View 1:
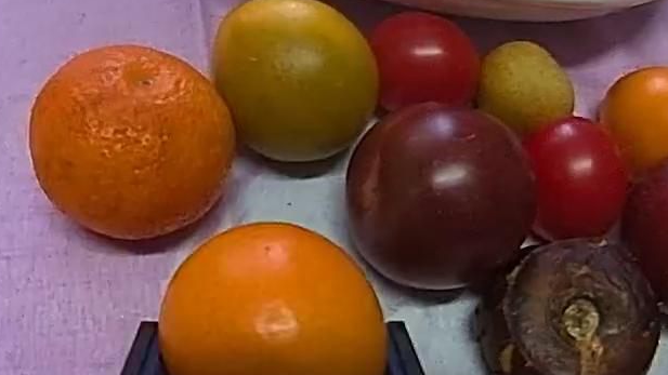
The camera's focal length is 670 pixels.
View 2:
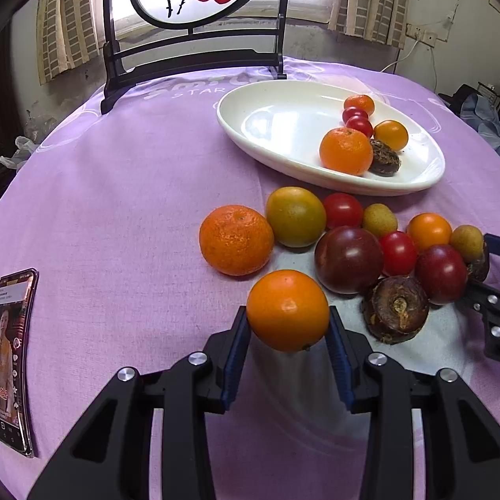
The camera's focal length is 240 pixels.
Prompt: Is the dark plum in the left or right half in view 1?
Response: right

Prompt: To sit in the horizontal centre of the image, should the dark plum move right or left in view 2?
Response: left

